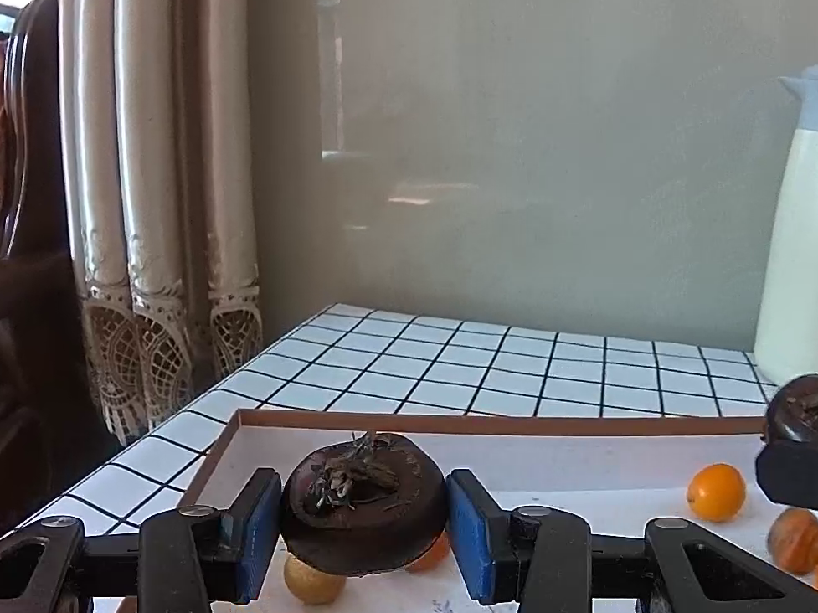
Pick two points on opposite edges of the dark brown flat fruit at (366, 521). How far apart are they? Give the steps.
Real span ≈ 3.1 cm
Edges: (346, 441), (379, 573)
Apparent span = √((379 − 346)² + (573 − 441)²) = 136 px
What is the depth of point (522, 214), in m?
0.601
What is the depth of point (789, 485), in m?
0.146
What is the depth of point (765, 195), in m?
0.501
